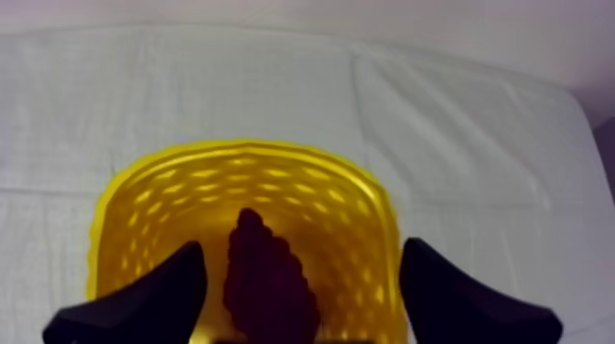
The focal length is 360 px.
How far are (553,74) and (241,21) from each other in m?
0.487

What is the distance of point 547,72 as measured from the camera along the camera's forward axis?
47.2 cm

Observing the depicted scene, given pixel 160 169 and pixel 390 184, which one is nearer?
pixel 160 169

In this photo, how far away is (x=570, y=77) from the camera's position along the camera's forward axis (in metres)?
0.484

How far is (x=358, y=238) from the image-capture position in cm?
24.7

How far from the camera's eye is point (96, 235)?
16.2 centimetres

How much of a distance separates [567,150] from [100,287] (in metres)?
0.584

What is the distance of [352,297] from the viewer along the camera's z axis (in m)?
0.247

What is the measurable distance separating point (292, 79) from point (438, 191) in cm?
19.2

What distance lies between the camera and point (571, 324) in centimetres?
33.7

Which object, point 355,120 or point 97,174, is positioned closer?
point 97,174

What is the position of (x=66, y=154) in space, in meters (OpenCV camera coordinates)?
(-0.235, -0.018, 0.273)

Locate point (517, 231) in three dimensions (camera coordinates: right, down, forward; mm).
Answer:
(233, 68, 364)

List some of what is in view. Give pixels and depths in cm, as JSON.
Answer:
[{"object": "yellow basket", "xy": [248, 151], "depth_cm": 21.4}]

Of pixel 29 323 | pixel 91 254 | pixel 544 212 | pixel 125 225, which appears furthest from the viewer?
pixel 544 212

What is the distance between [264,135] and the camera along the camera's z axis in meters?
0.329

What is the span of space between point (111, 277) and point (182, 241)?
0.106 metres

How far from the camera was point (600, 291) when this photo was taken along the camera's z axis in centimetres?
36.8
